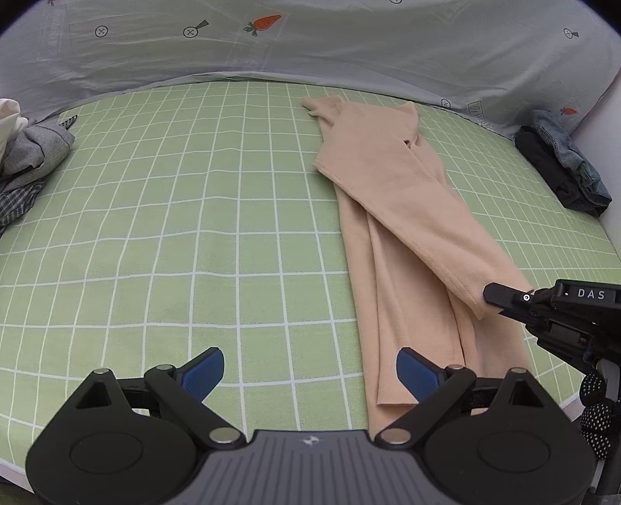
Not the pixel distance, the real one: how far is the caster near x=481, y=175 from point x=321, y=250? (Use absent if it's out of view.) absent
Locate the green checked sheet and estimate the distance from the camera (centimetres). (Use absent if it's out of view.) x=193, y=216, 26.4 cm
